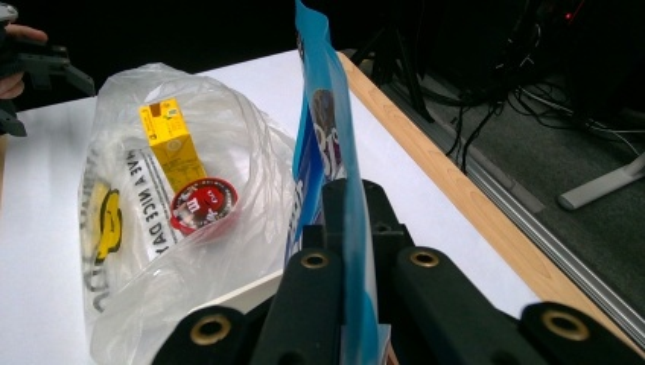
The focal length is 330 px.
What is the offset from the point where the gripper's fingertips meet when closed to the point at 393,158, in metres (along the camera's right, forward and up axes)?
(0.093, 0.359, 0.040)

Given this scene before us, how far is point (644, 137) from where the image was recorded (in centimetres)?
148.3

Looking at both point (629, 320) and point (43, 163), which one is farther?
point (629, 320)

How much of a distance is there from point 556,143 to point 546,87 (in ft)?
1.485

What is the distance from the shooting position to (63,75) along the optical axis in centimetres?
41.8

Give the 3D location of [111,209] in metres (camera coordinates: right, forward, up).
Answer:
(-0.241, 0.378, -0.030)

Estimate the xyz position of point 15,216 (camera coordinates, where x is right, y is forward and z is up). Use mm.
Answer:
(-365, 392, -41)

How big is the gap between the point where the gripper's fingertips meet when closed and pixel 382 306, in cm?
4.2

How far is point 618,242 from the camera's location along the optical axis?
1.167 m

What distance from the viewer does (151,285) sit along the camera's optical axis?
0.964 ft

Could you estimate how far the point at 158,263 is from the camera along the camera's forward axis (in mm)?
261

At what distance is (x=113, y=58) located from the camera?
1.143 meters

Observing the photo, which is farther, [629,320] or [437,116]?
[437,116]

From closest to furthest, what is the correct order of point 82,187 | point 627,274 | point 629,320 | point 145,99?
point 82,187
point 145,99
point 629,320
point 627,274

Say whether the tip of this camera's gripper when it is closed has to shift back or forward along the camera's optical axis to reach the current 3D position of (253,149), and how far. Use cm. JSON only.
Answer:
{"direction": "forward", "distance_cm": 19.5}

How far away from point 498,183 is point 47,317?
139.8 cm

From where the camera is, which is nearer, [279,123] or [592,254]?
[279,123]

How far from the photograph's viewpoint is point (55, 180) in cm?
42.7

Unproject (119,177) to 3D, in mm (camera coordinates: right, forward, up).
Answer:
(-260, 422, 7)

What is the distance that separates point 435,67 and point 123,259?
1.704m

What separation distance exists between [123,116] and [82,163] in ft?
0.285

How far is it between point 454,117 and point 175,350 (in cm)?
167.7

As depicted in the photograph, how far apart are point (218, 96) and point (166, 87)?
0.245 ft

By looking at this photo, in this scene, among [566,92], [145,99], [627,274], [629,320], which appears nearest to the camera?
[145,99]

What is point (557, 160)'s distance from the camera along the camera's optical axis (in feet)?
4.624

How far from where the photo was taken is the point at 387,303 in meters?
0.077

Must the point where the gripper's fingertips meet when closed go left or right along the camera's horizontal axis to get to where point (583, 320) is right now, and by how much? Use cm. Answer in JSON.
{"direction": "right", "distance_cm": 3.3}
